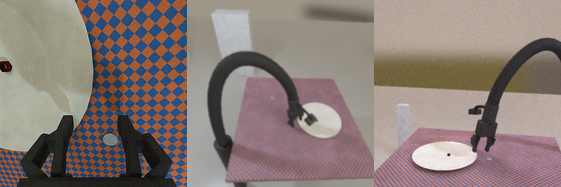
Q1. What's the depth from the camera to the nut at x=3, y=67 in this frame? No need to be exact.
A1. 170 mm

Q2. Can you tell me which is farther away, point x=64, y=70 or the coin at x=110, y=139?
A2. The coin at x=110, y=139

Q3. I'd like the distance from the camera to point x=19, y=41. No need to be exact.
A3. 156 mm

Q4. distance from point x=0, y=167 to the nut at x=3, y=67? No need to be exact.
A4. 212 mm

